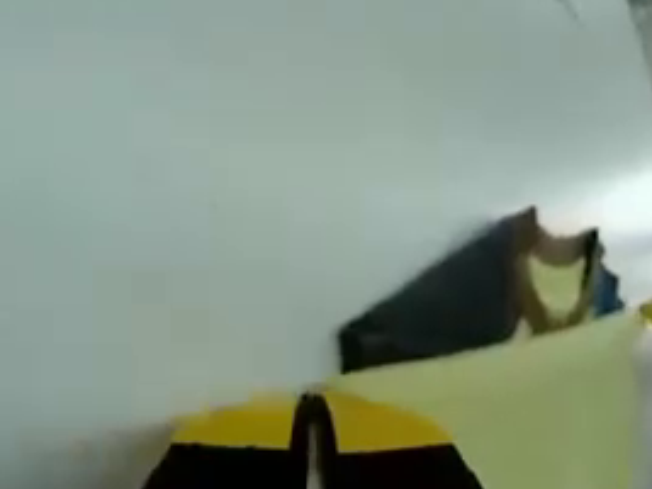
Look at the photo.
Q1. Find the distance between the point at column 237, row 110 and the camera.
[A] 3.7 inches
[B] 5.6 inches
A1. B

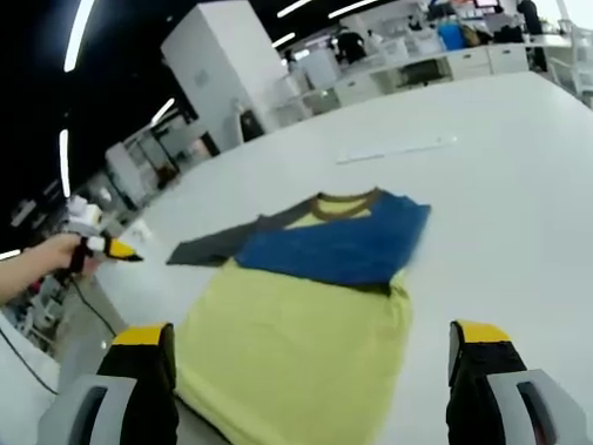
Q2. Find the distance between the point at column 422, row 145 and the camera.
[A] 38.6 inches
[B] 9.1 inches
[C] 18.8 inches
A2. C

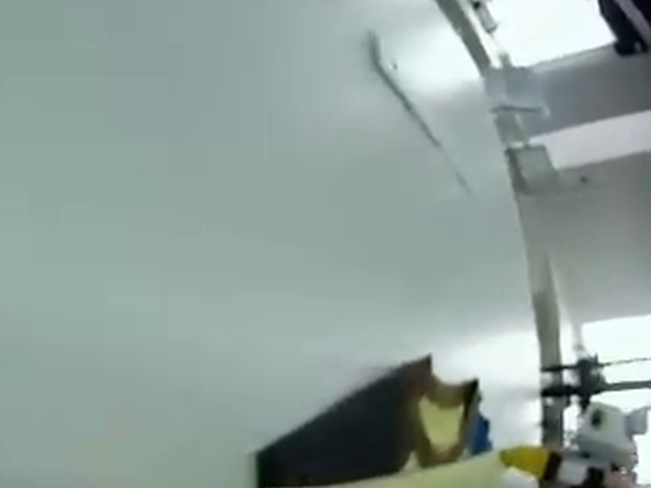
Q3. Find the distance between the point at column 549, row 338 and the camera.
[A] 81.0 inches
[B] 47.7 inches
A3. A

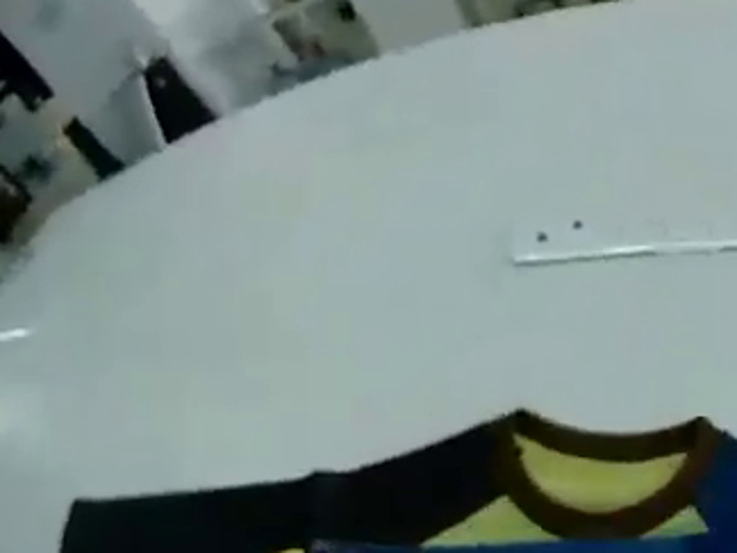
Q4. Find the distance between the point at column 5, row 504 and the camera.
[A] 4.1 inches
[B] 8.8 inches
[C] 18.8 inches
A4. C

